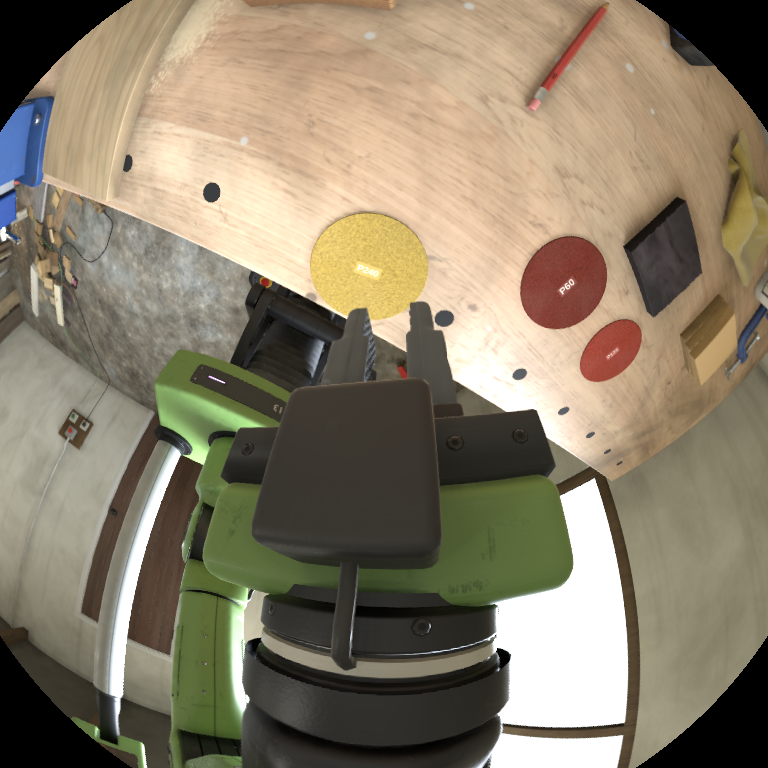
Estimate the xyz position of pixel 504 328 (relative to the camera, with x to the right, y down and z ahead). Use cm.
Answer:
(11.8, -5.5, 25.1)

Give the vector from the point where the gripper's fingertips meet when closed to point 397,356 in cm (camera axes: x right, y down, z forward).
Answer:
(6.5, -10.8, 126.2)

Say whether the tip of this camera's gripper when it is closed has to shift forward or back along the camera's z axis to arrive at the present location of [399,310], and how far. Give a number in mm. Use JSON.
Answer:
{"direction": "forward", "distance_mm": 89}

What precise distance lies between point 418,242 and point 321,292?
0.095m

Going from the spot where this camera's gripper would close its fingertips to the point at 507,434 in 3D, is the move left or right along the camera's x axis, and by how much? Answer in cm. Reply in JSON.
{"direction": "right", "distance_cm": 2.8}

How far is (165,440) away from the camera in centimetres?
38.2

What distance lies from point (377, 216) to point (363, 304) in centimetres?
8.1

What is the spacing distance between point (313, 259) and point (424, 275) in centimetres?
9.4

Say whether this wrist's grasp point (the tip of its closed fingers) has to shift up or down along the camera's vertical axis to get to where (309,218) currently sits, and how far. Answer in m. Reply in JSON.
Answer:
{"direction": "up", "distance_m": 0.097}

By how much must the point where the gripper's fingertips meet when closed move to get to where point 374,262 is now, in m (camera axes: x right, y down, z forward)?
(-0.012, -0.066, 0.057)

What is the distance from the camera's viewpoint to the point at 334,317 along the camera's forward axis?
86.5 cm

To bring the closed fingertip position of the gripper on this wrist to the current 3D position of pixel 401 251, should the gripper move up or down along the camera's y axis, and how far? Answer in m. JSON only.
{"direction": "up", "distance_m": 0.072}

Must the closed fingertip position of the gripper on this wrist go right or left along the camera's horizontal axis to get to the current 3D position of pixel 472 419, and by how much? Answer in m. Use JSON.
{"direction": "right", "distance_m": 0.020}

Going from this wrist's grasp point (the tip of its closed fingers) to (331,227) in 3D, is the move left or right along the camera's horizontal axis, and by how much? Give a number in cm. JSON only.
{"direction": "left", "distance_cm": 4.5}

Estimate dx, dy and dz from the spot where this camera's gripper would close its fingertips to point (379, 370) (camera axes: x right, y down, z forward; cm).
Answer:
(-2.9, -4.0, 133.7)

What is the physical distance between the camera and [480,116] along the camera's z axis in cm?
12.0

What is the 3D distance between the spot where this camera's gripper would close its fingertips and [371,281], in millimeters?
89

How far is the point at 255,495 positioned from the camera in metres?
0.064

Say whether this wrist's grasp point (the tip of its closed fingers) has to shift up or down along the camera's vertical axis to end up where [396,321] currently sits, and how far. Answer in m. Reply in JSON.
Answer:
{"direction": "up", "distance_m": 0.025}

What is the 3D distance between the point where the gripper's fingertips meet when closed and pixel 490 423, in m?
0.098
